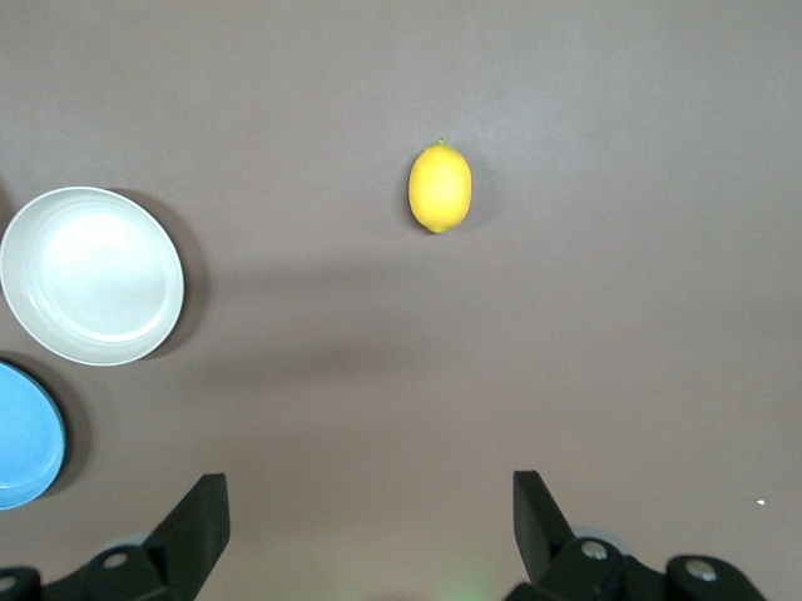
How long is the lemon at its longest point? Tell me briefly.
I'd guess 9.2 centimetres.
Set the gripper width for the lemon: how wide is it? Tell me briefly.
About 6.5 centimetres.
